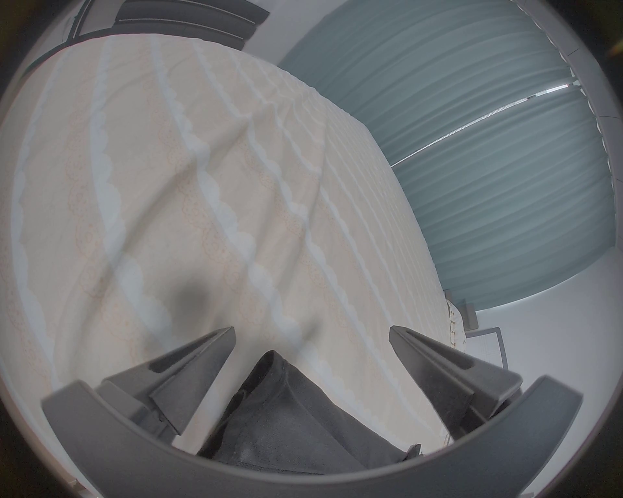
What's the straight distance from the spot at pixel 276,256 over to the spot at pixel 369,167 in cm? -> 49.6
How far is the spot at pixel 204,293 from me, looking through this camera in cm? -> 9.5
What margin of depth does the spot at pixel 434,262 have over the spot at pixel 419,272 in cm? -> 81.3
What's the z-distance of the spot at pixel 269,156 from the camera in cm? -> 17.7
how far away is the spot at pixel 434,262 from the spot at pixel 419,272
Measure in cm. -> 112.3
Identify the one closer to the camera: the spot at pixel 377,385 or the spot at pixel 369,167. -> spot at pixel 377,385
